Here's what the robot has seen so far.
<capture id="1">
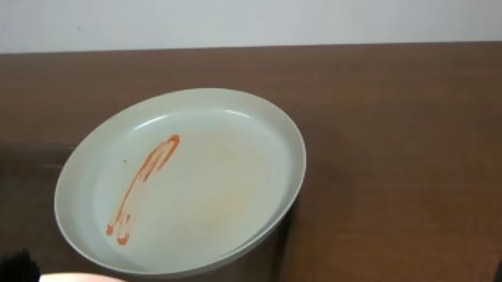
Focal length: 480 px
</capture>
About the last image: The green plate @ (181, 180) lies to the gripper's left.
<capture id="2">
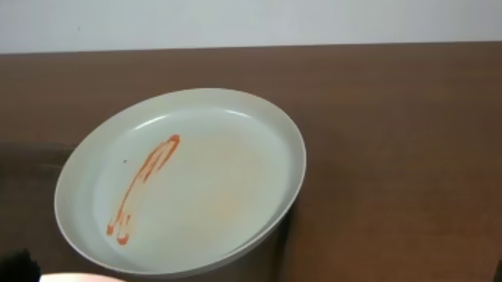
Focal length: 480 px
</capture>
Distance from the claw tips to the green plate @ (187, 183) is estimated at 11.7 inches.
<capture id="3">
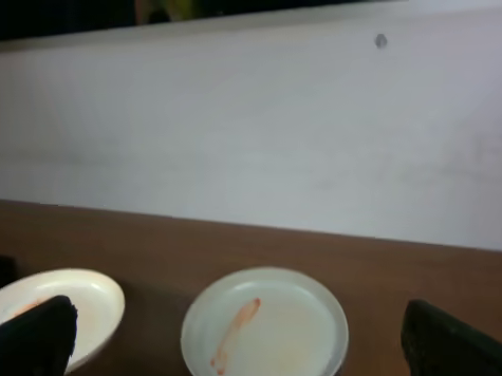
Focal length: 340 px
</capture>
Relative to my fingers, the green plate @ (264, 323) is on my right.
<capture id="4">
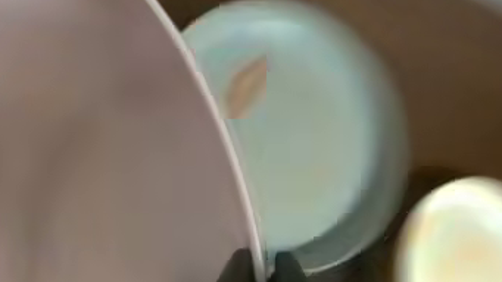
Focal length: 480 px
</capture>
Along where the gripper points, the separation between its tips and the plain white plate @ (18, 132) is 1.9 inches.
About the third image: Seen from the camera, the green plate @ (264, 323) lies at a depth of 16.7 inches.
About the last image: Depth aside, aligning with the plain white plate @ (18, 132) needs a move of 2.8 inches to the left and 0.2 inches up.
